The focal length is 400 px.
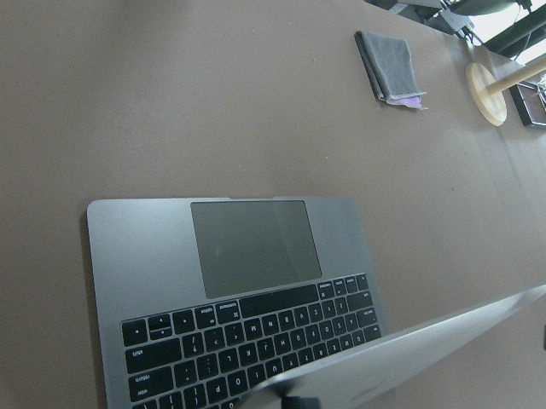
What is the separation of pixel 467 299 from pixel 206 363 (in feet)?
1.42

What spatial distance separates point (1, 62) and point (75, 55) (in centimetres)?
5.6

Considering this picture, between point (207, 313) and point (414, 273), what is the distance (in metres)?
0.31

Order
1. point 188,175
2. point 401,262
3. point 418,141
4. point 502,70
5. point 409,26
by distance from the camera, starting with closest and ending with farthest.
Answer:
1. point 188,175
2. point 401,262
3. point 418,141
4. point 409,26
5. point 502,70

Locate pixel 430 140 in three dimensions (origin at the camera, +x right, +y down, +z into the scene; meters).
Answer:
(0.263, -0.110, 0.661)

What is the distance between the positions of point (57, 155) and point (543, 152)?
1098 mm

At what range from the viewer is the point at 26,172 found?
0.939ft

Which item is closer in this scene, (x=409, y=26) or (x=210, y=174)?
(x=210, y=174)

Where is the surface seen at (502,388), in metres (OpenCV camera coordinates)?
(0.329, 0.262, 0.566)

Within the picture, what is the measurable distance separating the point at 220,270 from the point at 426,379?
304mm

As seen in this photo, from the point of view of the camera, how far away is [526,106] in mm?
981

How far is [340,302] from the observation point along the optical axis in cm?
41.7

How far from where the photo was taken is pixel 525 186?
850mm

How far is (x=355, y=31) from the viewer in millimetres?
622

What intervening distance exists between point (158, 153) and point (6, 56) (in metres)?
0.13

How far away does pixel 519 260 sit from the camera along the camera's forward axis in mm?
724

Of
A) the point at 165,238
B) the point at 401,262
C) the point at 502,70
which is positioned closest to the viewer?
the point at 165,238

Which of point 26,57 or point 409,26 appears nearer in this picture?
point 26,57

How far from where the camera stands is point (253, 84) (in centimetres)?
45.2

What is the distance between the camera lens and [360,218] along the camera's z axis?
492 millimetres

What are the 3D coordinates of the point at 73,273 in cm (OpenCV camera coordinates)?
(-14.3, 4.9, 28.5)

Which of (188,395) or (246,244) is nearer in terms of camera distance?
(188,395)

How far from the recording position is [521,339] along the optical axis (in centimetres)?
64.3
